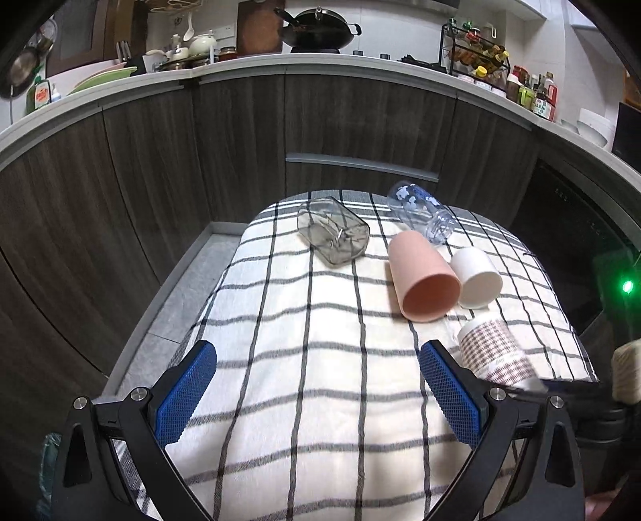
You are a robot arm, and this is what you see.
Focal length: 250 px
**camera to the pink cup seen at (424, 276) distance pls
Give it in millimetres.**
The depth is 227 mm.

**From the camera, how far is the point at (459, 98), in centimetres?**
I'd say 61.0 cm.

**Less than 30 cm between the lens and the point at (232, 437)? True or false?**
true

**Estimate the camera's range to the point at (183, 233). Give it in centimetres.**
Depth: 88.5 cm.

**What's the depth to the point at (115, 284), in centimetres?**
That's 53.2 cm.

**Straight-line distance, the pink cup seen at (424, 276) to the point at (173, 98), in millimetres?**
They're about 932 mm apart.

